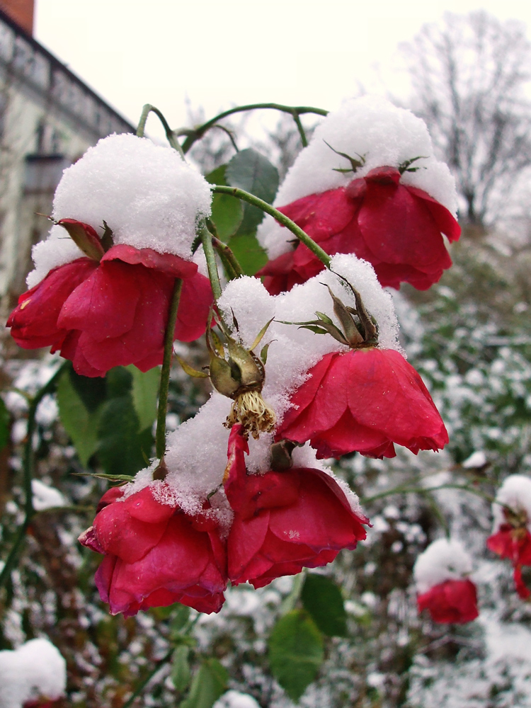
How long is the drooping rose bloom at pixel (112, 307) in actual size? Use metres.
Probably 0.060 m.
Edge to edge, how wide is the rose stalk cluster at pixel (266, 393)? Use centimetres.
The rose stalk cluster at pixel (266, 393): about 13.5 cm.
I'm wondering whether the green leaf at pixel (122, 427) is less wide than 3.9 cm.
Yes
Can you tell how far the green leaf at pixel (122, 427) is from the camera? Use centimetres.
The green leaf at pixel (122, 427) sits about 33.4 cm away.
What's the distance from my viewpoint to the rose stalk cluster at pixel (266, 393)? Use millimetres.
223 mm or so.
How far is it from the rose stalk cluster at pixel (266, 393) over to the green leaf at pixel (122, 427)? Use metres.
About 0.127 m apart.
